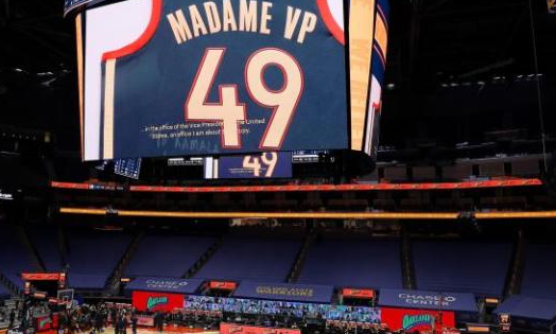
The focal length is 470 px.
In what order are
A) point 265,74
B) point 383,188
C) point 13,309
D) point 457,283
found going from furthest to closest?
point 383,188 → point 457,283 → point 13,309 → point 265,74

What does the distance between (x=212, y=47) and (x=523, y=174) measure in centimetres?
3368

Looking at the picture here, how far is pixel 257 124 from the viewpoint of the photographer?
29.5 ft

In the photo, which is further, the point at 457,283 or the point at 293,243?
the point at 293,243

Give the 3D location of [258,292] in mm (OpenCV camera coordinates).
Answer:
(-1391, 8284, 31122)

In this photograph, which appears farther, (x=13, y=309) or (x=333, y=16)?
(x=13, y=309)

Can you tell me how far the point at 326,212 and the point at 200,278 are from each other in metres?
11.4

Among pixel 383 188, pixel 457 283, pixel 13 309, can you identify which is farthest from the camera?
pixel 383 188

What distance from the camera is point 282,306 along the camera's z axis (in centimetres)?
2968

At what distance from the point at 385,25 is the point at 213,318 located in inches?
950

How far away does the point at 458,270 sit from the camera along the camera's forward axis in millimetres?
33177

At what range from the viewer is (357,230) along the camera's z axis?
40.3 metres

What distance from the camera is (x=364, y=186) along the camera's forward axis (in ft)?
126

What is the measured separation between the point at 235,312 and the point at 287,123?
2311 cm

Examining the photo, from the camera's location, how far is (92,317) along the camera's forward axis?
2684 cm

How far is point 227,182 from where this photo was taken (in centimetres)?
3897

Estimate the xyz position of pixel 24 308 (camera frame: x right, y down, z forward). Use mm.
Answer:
(-14848, 8276, 25990)

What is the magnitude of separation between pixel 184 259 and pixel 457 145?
23.8 meters

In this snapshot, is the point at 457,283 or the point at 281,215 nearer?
the point at 457,283

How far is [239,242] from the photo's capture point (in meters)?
39.4

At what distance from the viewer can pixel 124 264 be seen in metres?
37.5

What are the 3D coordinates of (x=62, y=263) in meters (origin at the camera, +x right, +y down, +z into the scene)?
(-17.59, 7.85, 36.45)

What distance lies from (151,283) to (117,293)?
3.06 meters
